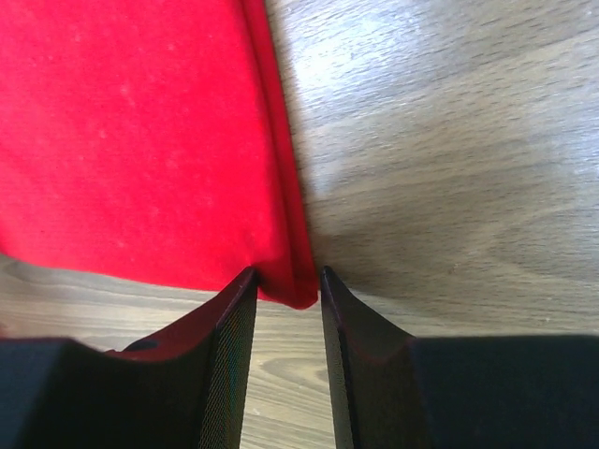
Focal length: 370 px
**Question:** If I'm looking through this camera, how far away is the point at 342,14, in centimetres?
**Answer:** 10.6 centimetres

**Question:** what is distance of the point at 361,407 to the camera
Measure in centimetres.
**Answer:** 5.5 centimetres

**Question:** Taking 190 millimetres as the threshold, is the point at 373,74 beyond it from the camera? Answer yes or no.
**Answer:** No

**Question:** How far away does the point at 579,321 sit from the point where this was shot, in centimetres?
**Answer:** 11.4 centimetres

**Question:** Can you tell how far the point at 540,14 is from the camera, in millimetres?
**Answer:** 87 millimetres

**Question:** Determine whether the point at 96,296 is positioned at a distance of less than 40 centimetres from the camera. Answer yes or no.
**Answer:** Yes

